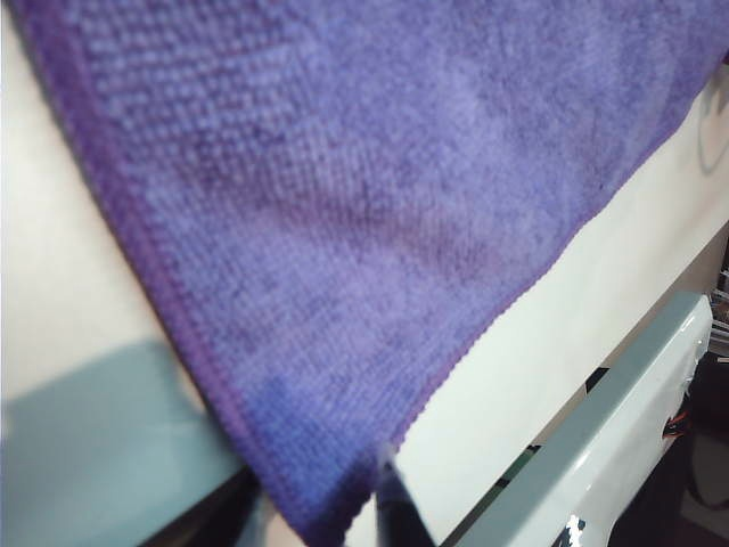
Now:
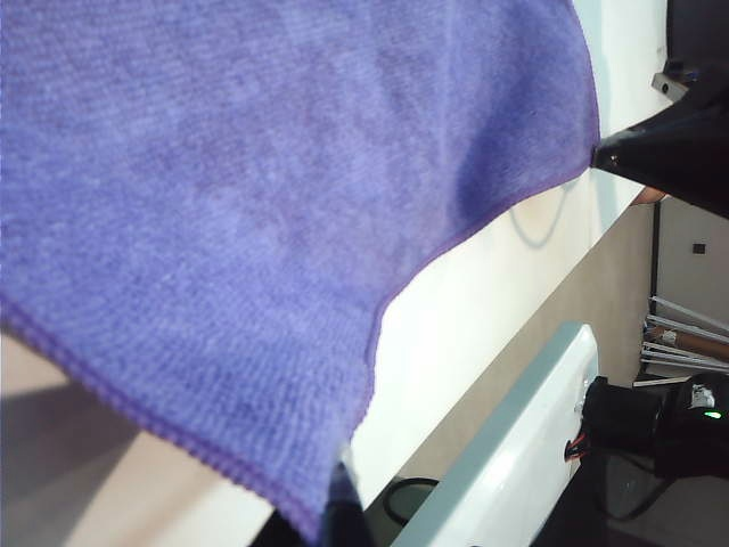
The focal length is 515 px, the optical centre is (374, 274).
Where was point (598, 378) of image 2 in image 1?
[707, 354]
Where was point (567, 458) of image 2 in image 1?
[665, 436]
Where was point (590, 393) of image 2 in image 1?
[699, 370]
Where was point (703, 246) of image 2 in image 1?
out of view
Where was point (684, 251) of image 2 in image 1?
out of view
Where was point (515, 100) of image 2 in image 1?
out of view
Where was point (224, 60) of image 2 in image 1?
out of view
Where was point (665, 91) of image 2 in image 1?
out of view
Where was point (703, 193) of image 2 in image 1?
out of view
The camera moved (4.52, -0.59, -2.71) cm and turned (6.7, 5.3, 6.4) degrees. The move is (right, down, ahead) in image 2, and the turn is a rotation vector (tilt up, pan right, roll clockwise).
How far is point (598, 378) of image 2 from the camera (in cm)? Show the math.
Same point in image 1: (707, 354)
Lens distortion: small
Corrected for the turn = (707, 354) rotated by (-6.7, -5.3, -6.4) degrees = (659, 377)
Disparity in x = 659 − 598 = 61 px
Pixels from centre = 659 − 374 = 285 px
Depth = (focal length × move right − pixels from centre × move ahead) / disparity = (515 × 4.52 − 285 × (-2.71)) / 61 = (2327.8 − (-772.35)) / 61 = 3100.15 / 61 = 50.8 cm
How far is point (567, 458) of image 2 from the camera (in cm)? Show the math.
Same point in image 1: (665, 436)
Lens distortion: small
Corrected for the turn = (665, 436) rotated by (-6.7, -5.3, -6.4) degrees = (634, 464)
Disparity in x = 634 − 567 = 67 px
Pixels from centre = 634 − 374 = 260 px
Depth = (focal length × move right − pixels from centre × move ahead) / disparity = (515 × 4.52 − 260 × (-2.71)) / 67 = (2327.8 − (-704.6)) / 67 = 3032.4 / 67 = 45.3 cm
